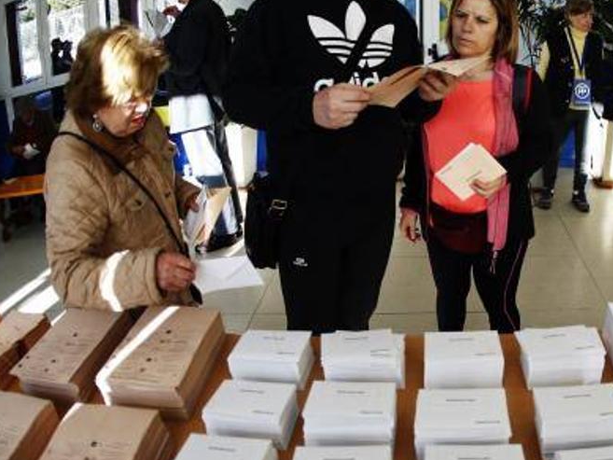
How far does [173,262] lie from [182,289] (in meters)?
0.17

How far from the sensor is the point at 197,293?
221 centimetres

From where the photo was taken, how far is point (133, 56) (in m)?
1.69

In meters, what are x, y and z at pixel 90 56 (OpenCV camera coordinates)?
(-0.55, -0.46, 1.70)

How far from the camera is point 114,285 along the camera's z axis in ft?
5.34

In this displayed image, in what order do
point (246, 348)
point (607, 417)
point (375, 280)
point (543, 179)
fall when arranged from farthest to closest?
point (543, 179)
point (375, 280)
point (246, 348)
point (607, 417)

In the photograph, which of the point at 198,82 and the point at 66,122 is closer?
the point at 66,122

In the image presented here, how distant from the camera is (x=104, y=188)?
1.69 meters

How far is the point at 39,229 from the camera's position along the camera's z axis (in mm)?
3761

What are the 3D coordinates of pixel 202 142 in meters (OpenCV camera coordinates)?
(-0.49, -0.43, 3.03)

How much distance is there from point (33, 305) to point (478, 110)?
282cm

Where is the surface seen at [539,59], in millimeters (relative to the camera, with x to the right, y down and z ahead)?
(2203, -1616, 4972)

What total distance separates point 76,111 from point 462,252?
1364 mm

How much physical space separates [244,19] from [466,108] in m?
0.81

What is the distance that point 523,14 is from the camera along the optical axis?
4809 millimetres

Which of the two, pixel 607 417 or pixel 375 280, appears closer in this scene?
pixel 607 417

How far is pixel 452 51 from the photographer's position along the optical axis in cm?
199

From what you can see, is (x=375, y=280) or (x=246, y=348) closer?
(x=246, y=348)

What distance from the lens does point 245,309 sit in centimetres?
367

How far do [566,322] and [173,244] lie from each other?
236 centimetres

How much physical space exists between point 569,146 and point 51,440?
18.0 feet

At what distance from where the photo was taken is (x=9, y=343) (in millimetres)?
1750

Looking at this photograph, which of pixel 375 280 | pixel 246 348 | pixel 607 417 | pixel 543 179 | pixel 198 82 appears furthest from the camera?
pixel 543 179
